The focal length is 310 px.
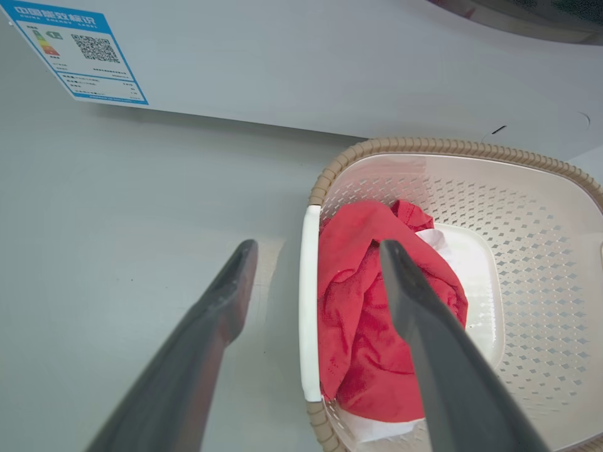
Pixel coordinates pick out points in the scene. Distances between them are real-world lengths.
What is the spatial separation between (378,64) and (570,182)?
0.201m

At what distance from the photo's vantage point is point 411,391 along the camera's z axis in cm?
20.2

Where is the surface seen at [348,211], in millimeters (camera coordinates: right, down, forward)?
(40, -12, 252)

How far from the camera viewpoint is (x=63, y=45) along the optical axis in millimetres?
249

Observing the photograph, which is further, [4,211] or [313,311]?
[4,211]

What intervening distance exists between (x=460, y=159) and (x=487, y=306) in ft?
0.700

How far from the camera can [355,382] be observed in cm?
21.1

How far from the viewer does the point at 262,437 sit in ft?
0.953

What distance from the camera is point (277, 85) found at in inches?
11.19

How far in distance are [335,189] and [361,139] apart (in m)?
0.190

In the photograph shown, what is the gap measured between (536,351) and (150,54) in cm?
46.4

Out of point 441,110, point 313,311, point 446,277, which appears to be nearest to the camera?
point 313,311

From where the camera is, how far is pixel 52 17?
22.1 cm

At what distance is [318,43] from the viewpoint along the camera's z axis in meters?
0.235

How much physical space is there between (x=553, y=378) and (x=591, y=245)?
0.135 m

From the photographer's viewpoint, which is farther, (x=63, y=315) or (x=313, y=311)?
(x=63, y=315)

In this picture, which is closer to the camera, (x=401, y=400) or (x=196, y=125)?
(x=401, y=400)

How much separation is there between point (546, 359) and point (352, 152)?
0.972 ft

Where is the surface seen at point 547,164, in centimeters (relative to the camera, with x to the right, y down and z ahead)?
(20.7, -5.2, 24.3)

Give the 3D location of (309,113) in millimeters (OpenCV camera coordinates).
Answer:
(9, -116, 321)

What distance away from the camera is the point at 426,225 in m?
0.319

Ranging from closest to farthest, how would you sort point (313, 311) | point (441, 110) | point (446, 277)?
point (313, 311), point (446, 277), point (441, 110)

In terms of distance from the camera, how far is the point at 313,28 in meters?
0.223
